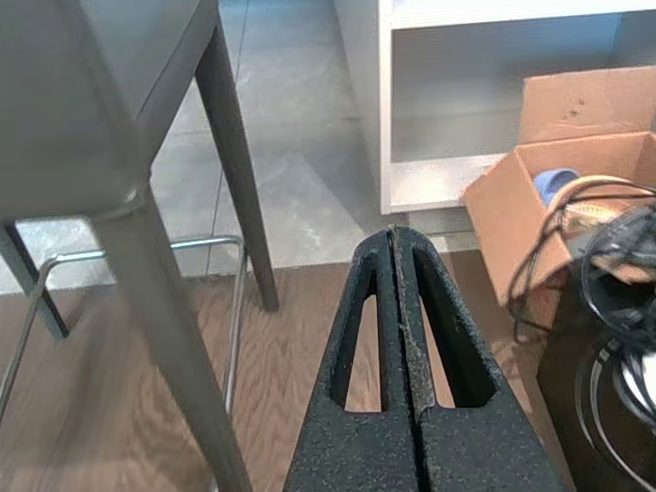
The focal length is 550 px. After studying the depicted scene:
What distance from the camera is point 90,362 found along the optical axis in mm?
963

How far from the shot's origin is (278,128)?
154.2 centimetres

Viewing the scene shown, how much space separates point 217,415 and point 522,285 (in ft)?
1.543

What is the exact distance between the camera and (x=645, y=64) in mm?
1079

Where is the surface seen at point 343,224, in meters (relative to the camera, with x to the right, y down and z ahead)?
(0.034, -0.045, 1.199)

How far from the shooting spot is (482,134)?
1.232 meters

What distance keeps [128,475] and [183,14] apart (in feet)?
2.070

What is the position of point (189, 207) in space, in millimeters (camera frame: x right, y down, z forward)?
(-321, -88, 1296)

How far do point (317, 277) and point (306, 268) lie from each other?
1.44 inches

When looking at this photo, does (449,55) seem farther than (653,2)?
Yes

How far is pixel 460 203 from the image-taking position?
1.053 meters

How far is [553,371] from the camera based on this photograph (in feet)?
2.560

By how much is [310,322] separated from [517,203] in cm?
41.0

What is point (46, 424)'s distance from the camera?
87.6 cm

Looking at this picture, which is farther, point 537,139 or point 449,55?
point 449,55

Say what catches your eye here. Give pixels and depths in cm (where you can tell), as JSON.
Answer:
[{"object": "black box", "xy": [635, 438], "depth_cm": 54.5}, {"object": "open cardboard box", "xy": [567, 168], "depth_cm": 95.8}, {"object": "white open shelves", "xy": [550, 60], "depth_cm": 125.5}, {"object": "metal footrest", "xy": [192, 243]}]

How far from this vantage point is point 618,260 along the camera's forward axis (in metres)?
0.625

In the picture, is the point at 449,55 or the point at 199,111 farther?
the point at 199,111
